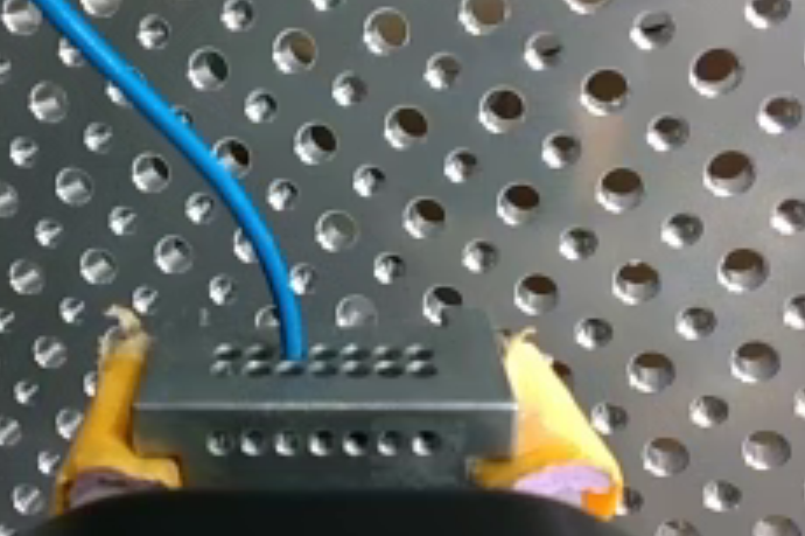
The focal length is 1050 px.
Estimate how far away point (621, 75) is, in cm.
20.6
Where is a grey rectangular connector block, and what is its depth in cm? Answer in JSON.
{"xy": [376, 415], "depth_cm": 11.1}
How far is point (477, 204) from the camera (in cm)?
22.1
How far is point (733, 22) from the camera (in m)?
0.196
